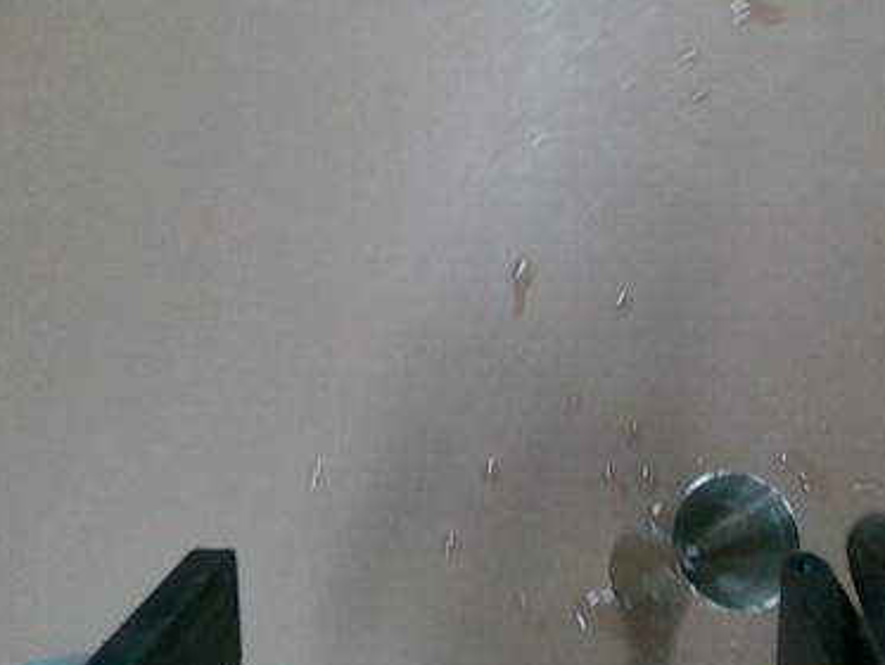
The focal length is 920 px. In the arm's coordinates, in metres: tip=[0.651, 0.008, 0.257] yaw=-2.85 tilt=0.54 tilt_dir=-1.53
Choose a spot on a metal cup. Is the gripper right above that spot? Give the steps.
Metal cup: at (746, 507)
Spot straight below the gripper: (460, 650)
Offset right in the image: about 0.096 m
Offset up in the image: about 0.043 m
Image right, in the arm's axes = (cos(yaw), sin(yaw)) = (cos(-2.85), sin(-2.85)) = (-0.958, -0.287)
Image up, in the arm's axes = (-sin(yaw), cos(yaw)) = (0.287, -0.958)
Move = offset right * image right + offset up * image up = 0.096 * (-0.958, -0.287) + 0.043 * (0.287, -0.958) = (-0.080, -0.069) m
New position = tip + move = (0.651, 0.008) + (-0.080, -0.069) = (0.571, -0.061) m
Length of the move = sqrt((-0.080)^2 + (-0.069)^2) = 0.106 m
Lined up (within 0.02 m)? 0.106 >= 0.02, so no
